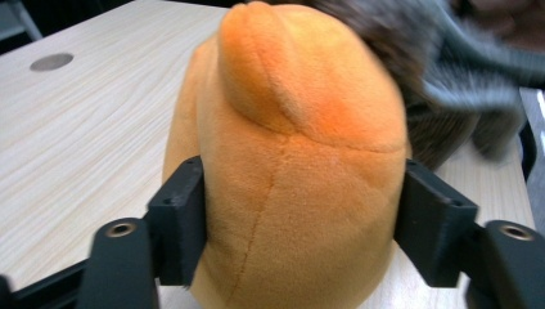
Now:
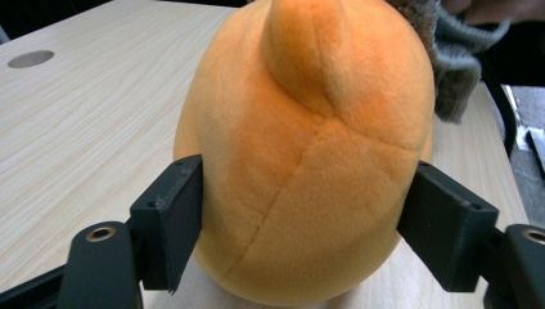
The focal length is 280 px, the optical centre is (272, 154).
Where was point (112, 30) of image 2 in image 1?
[130, 32]
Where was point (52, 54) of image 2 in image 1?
[71, 58]
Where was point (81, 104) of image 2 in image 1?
[95, 112]
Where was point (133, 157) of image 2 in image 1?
[140, 171]
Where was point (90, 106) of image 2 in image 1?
[103, 114]
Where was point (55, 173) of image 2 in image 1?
[66, 184]
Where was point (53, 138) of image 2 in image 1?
[66, 147]
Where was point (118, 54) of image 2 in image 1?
[134, 59]
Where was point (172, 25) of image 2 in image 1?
[189, 28]
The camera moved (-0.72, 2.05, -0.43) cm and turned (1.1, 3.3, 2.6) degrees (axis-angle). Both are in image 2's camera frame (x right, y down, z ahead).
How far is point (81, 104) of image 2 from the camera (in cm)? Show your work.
Match in image 1: (95, 112)
Lens distortion: small
Corrected for the turn = (95, 112) rotated by (-1.1, -3.3, -2.6) degrees = (70, 125)
Disparity in y = 125 − 104 = 21 px
Pixels from centre = 125 − 154 = -29 px
Depth = (focal length × move down − pixels from centre × move ahead) ÷ disparity = (280 × 2.05 − (-29) × (-0.43)) ÷ 21 = (574 − 12.47) ÷ 21 = 561.53 ÷ 21 = 26.7 cm
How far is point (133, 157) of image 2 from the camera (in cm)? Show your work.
Match in image 1: (140, 171)
Lens distortion: small
Corrected for the turn = (140, 171) rotated by (-1.1, -3.3, -2.6) degrees = (121, 184)
Disparity in y = 184 − 157 = 27 px
Pixels from centre = 184 − 154 = 30 px
Depth = (focal length × move down − pixels from centre × move ahead) ÷ disparity = (280 × 2.05 − 30 × (-0.43)) ÷ 27 = (574 − (-12.9)) ÷ 27 = 586.9 ÷ 27 = 21.7 cm
